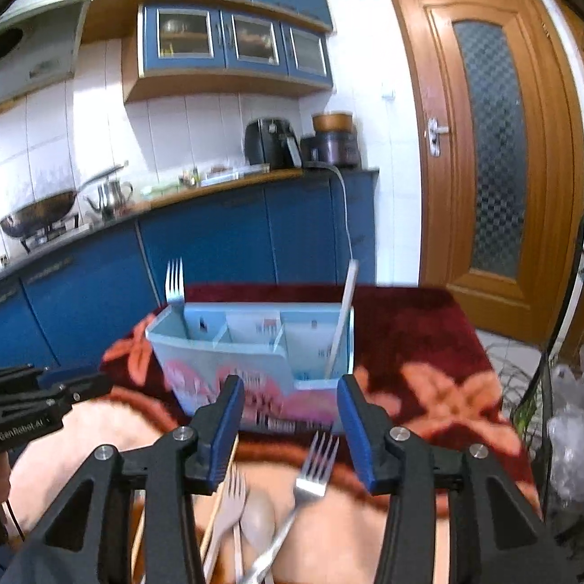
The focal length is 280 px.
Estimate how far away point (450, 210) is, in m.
1.054
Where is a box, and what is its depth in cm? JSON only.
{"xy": [276, 347], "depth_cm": 20.0}
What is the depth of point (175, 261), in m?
0.774
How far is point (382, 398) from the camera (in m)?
0.275
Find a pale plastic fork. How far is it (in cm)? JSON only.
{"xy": [234, 491], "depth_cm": 19.4}
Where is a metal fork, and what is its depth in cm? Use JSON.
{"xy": [309, 489], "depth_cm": 19.1}
